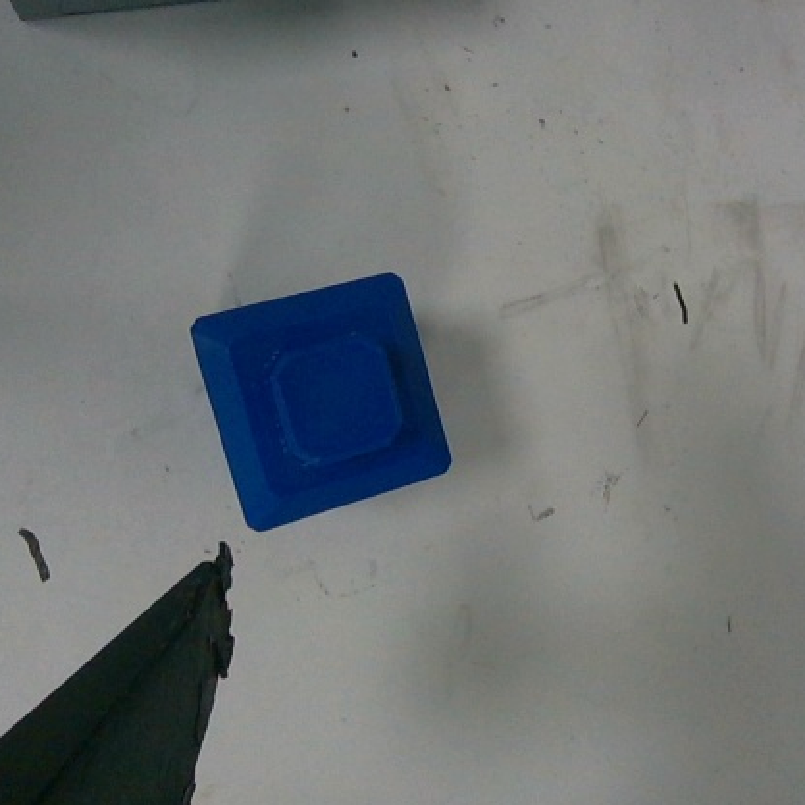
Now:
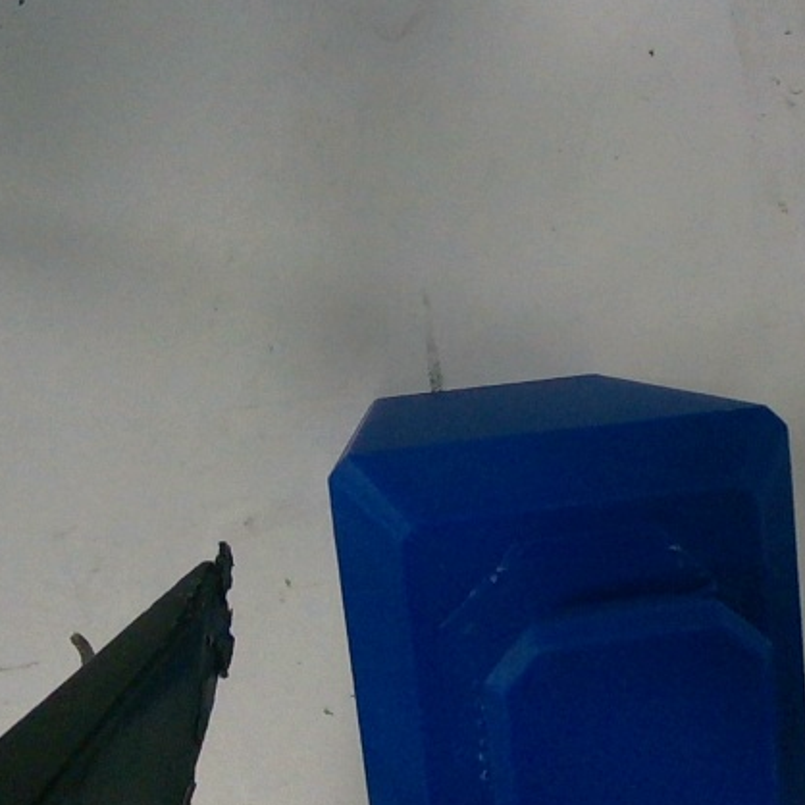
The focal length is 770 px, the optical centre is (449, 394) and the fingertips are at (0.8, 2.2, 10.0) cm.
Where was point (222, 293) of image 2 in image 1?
[95, 287]
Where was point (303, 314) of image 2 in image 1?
[151, 295]
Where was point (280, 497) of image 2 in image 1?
[153, 413]
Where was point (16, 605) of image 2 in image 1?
out of view
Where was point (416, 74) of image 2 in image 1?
[201, 136]
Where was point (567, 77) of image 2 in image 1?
[296, 129]
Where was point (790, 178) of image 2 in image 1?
[443, 174]
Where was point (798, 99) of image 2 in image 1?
[440, 128]
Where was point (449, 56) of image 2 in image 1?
[220, 123]
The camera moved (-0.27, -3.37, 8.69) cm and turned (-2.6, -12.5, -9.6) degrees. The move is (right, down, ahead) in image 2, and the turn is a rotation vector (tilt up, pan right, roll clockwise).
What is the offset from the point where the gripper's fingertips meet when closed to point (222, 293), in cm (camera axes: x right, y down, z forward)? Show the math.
In image 1: (95, 287)
Lens distortion: small
Corrected for the turn = (95, 287) rotated by (2.6, 12.5, 9.6) degrees = (303, 219)
Disparity in x = 303 − 222 = 81 px
Pixels from centre = 303 − 449 = -146 px
Depth = (focal length × move right − pixels from centre × move ahead) / disparity = (770 × (-0.27) − (-146) × 8.69) / 81 = (-207.9 − (-1268.74)) / 81 = 1060.84 / 81 = 13.1 cm
Right of the camera = (x − centre x) × depth / focal length = (222 − 449) × 13.1 / 770 = -3.9 cm
Down from the camera = (y − centre y) × depth / focal length = (293 − 394) × 13.1 / 770 = -1.7 cm
Offset = (right, down, depth) − fingertips = (-3.9, -1.7, 13.1) − (0.8, 2.2, 10.0) = (-4.7, -3.9, 3.1) cm
If I closed now, would that point be between the fingertips? no
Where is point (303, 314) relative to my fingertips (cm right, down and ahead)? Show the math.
In image 1: (151, 295)
Lens distortion: small
Corrected for the turn = (151, 295) rotated by (2.6, 12.5, 9.6) degrees = (352, 233)
Disparity in y = 233 − 314 = -81 px
Pixels from centre = 233 − 394 = -161 px
Depth = (focal length × move down − pixels from centre × move ahead) / disparity = (770 × (-3.37) − (-161) × 8.69) / (-81) = (-2594.9 − (-1399.09)) / (-81) = -1195.81 / (-81) = 14.8 cm
Right of the camera = (x − centre x) × depth / focal length = (303 − 449) × 14.8 / 770 = -2.8 cm
Down from the camera = (y − centre y) × depth / focal length = (314 − 394) × 14.8 / 770 = -1.5 cm
Offset = (right, down, depth) − fingertips = (-2.8, -1.5, 14.8) − (0.8, 2.2, 10.0) = (-3.6, -3.7, 4.8) cm
If I closed now, would that point be between the fingertips? no
